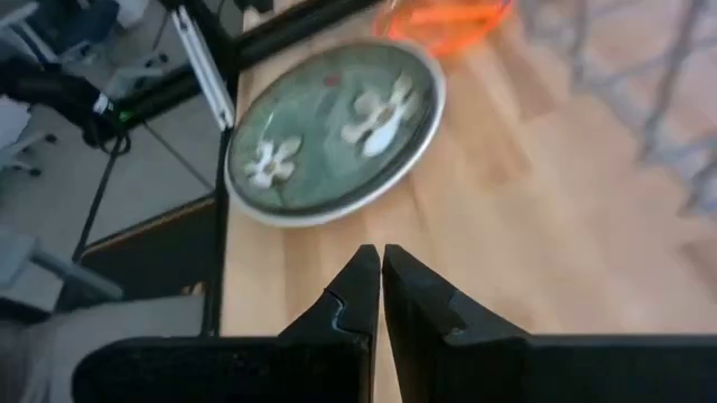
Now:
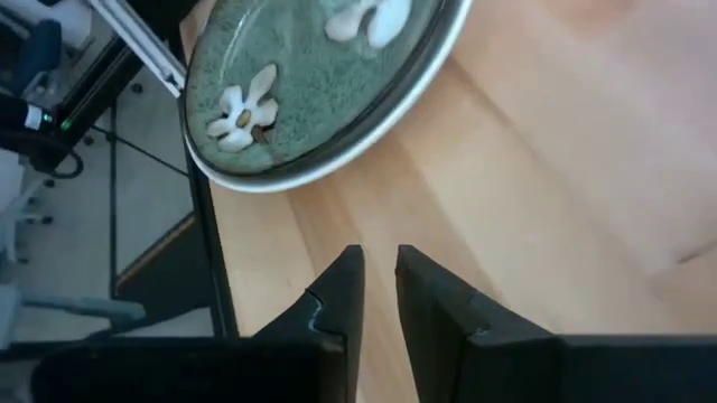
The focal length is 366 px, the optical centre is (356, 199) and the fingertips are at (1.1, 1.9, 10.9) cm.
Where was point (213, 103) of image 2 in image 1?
[251, 149]
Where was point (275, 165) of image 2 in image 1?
[282, 208]
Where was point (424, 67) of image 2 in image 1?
[393, 174]
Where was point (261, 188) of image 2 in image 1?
[266, 220]
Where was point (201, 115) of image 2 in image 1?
[241, 156]
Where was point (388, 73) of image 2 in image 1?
[368, 174]
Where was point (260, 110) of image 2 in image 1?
[281, 165]
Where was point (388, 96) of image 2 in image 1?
[364, 188]
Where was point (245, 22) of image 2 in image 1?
[290, 101]
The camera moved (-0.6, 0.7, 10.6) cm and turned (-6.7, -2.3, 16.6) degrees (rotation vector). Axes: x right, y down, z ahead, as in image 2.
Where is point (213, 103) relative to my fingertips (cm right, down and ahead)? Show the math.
In image 1: (251, 149)
Lens distortion: small
Without the rotation = (251, 149) rotated by (6.7, 2.3, -16.6) degrees = (249, 136)
Parallax in x = 249 − 213 = 36 px
Pixels from centre = 249 − 356 = -107 px
Depth = (focal length × move right − pixels from centre × move ahead) / parallax = (366 × (-0.6) − (-107) × 10.6) / 36 = (-219.6 − (-1134.2)) / 36 = 914.6 / 36 = 25.4 cm
Right of the camera = (x − centre x) × depth / focal length = (213 − 356) × 25.4 / 366 = -9.9 cm
Down from the camera = (y − centre y) × depth / focal length = (103 − 199) × 25.4 / 366 = -6.7 cm
From the fingertips = (right, down, depth) − fingertips = (-9.9, -6.7, 25.4) − (1.1, 1.9, 10.9) = (-11.0, -8.6, 14.5) cm
Between the fingers? no
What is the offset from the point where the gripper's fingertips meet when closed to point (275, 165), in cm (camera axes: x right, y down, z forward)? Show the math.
In image 1: (282, 208)
Lens distortion: small
Without the rotation = (282, 208) rotated by (6.7, 2.3, -16.6) degrees = (296, 184)
Parallax in x = 296 − 275 = 21 px
Pixels from centre = 296 − 356 = -60 px
Depth = (focal length × move right − pixels from centre × move ahead) / parallax = (366 × (-0.6) − (-60) × 10.6) / 21 = (-219.6 − (-636)) / 21 = 416.4 / 21 = 19.8 cm
Right of the camera = (x − centre x) × depth / focal length = (275 − 356) × 19.8 / 366 = -4.4 cm
Down from the camera = (y − centre y) × depth / focal length = (165 − 199) × 19.8 / 366 = -1.8 cm
From the fingertips = (right, down, depth) − fingertips = (-4.4, -1.8, 19.8) − (1.1, 1.9, 10.9) = (-5.5, -3.7, 8.9) cm
Between the fingers? no
